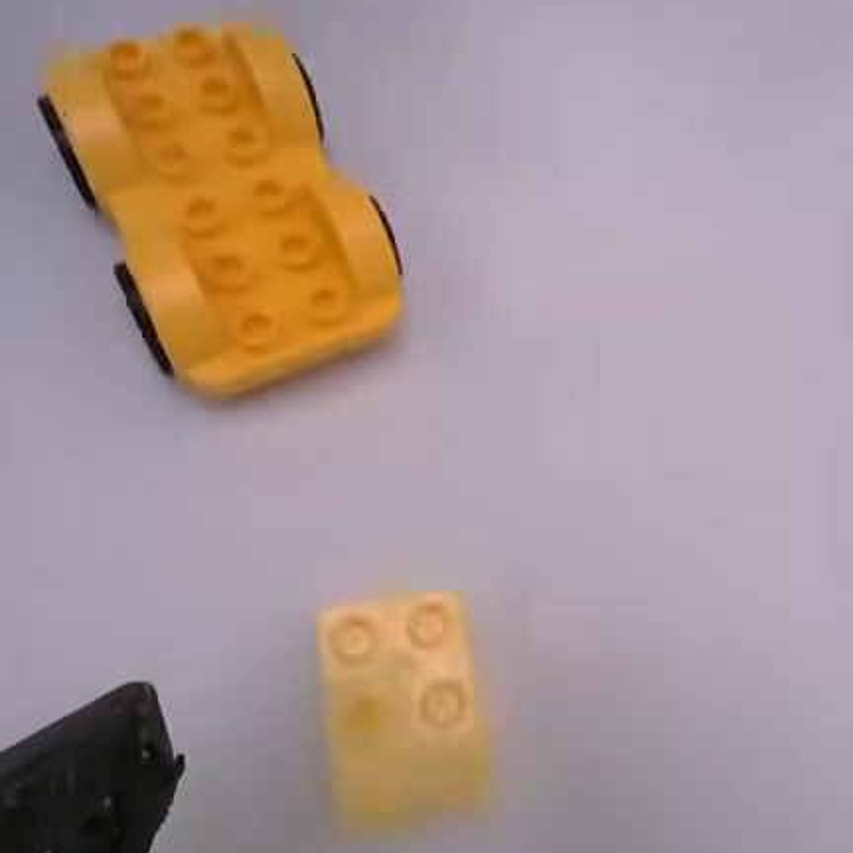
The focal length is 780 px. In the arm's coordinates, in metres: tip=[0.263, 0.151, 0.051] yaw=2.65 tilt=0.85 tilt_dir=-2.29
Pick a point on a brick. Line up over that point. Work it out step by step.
Brick: pixel (401, 707)
Going straight down, the gripper lands at: (461, 729)
Offset right in the picture ≈ -0.013 m
Offset up in the picture ≈ 0.005 m
Picture right, in the arm's axes = (cos(yaw), sin(yaw)) = (cos(2.65), sin(2.65)) = (-0.882, 0.472)
Picture up, in the arm's axes = (-sin(yaw), cos(yaw)) = (-0.472, -0.882)
Move = offset right · picture right + offset up · picture up = -0.013 · (-0.882, 0.472) + 0.005 · (-0.472, -0.882) = (0.009, -0.011) m
New position = tip + move = (0.263, 0.151) + (0.009, -0.011) = (0.272, 0.140) m
Length of the move = √(0.009² + (-0.011)²) = 0.014 m
Lined up before moving (within 0.02 m)? 0.014 < 0.02, so yes
